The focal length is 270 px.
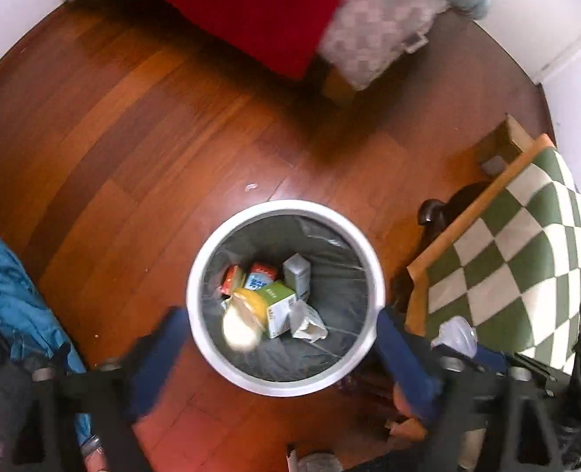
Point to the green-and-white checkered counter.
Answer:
[540, 253]

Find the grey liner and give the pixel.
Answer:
(336,302)

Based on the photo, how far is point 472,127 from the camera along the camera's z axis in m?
0.866

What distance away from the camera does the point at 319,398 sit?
21.73 inches

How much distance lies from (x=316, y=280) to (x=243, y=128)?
1.406ft

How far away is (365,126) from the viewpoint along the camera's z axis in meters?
0.727

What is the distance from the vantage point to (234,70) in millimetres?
681

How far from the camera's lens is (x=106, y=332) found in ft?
1.577

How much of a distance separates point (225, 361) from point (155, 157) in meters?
0.520

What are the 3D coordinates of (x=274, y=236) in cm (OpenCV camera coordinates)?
(-2.5, 0.1, 41.1)

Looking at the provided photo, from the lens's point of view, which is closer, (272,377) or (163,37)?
(272,377)

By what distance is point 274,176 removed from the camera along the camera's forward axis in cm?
63.7

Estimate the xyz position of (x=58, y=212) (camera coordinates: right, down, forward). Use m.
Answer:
(-0.599, -0.060, 0.501)

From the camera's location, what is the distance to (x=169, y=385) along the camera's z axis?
490 millimetres

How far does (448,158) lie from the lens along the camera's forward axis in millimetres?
784

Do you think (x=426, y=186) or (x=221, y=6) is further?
(x=426, y=186)

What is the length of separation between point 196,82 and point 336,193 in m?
0.509

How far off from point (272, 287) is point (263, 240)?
13.1cm
